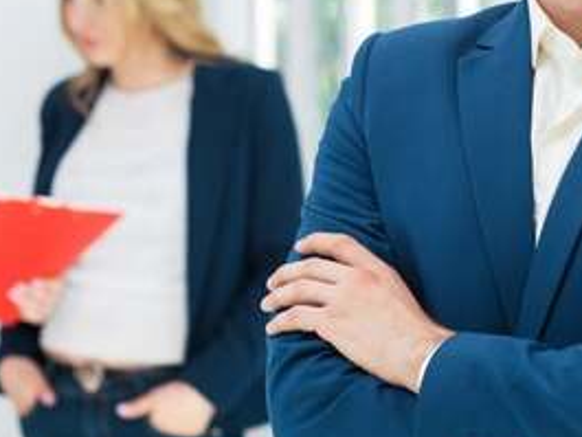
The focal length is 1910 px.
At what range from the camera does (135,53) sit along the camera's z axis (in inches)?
133

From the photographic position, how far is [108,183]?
3.38m

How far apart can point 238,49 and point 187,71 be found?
1148mm

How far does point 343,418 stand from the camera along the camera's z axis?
73.0 inches

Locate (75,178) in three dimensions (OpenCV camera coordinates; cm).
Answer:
(-38, -7, 341)

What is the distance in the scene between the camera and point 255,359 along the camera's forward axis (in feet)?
10.6

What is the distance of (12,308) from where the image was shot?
10.7ft

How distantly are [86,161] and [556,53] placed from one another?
1619mm

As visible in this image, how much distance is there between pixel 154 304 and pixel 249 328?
169 millimetres

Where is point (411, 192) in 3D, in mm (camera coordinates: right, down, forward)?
(121, -26, 1911)

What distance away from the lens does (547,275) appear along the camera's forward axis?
5.86 feet

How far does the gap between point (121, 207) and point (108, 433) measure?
0.39 m

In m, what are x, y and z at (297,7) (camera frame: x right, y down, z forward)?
(0.01, -0.48, 4.35)

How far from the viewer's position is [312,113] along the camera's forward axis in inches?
172

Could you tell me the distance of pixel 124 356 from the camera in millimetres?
3273

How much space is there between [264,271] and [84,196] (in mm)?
357

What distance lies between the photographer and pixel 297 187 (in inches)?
130

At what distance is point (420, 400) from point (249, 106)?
160 centimetres
